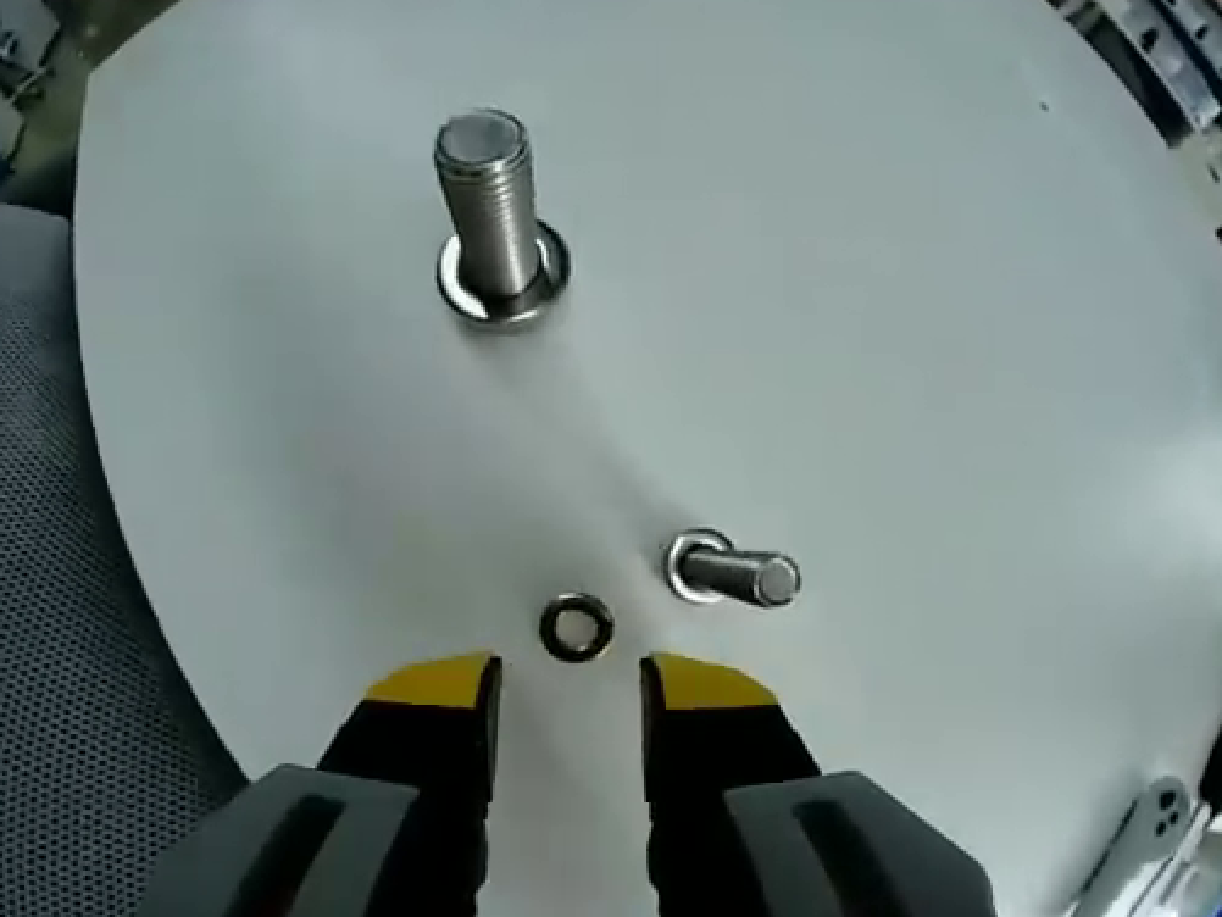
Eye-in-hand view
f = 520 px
To pick up the small dark metal washer, how wide is it across?
(A) 2.6in
(B) 0.8in
(C) 4.9in
(D) 1.4in
Answer: (B) 0.8in
